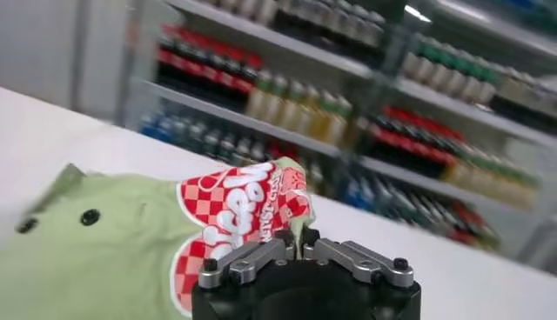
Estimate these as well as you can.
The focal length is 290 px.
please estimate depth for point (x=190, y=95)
1.196 meters

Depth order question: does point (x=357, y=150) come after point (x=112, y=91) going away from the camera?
nope

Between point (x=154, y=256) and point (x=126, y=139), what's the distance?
0.295 meters

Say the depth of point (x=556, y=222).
1.209 meters

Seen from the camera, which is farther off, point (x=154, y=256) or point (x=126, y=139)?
point (x=126, y=139)

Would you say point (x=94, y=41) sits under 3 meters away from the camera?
yep

